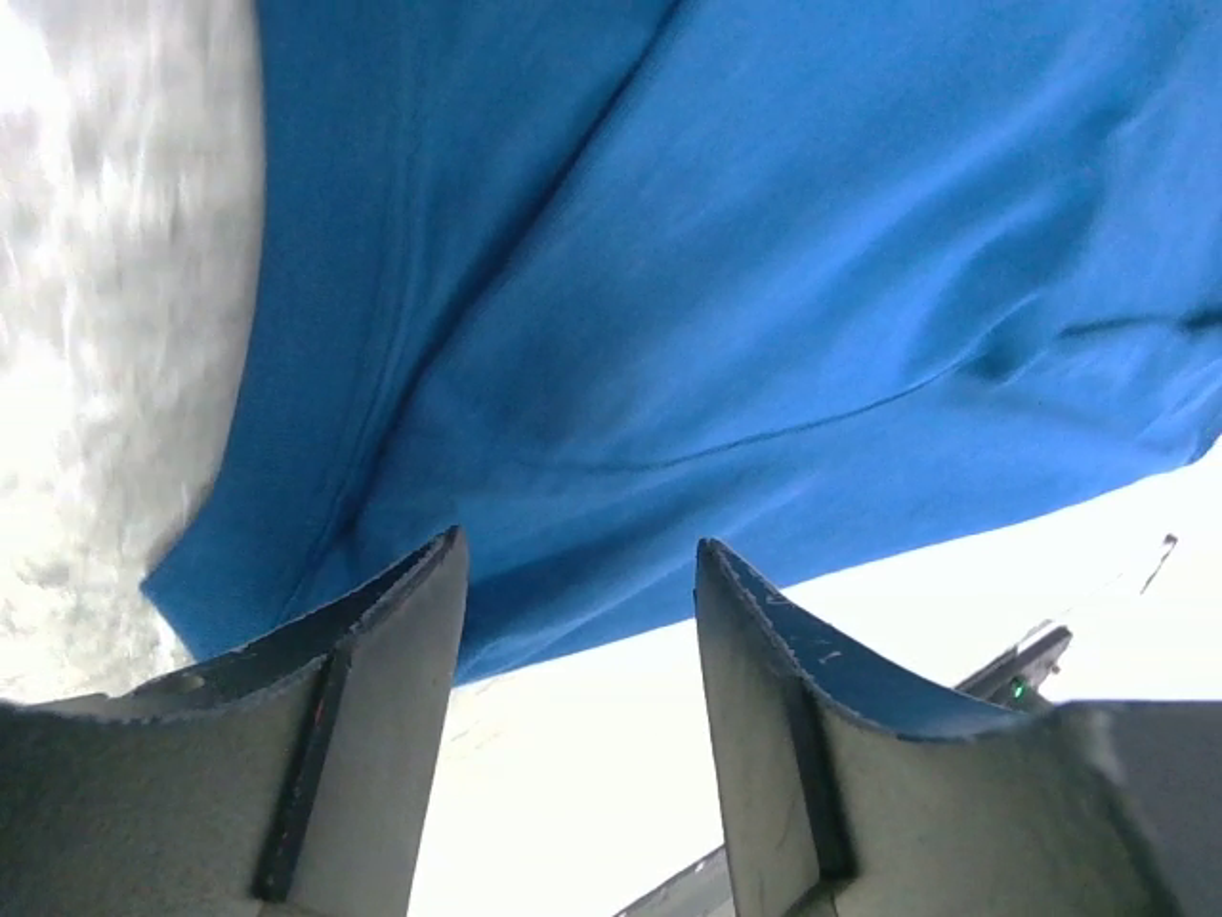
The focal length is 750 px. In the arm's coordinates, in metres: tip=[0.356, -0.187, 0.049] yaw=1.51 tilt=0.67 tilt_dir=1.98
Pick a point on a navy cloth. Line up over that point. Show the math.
Navy cloth: at (829, 285)
Going straight down, the gripper lands at: (517, 491)
Error right in the picture ≈ 0.095 m
Error up in the picture ≈ 0.027 m
Picture right, in the arm's axes = (cos(yaw), sin(yaw)) = (cos(1.51), sin(1.51)) = (0.061, 0.998)
Picture up, in the arm's axes = (-sin(yaw), cos(yaw)) = (-0.998, 0.061)
Move = error right * picture right + error up * picture up = 0.095 * (0.061, 0.998) + 0.027 * (-0.998, 0.061) = (-0.021, 0.096) m
Target = tip + move = (0.356, -0.187) + (-0.021, 0.096) = (0.335, -0.091) m
Distance to move = sqrt((-0.021)^2 + 0.096^2) = 0.098 m
Lined up before moving (within 0.02 m)? 0.098 >= 0.02, so no
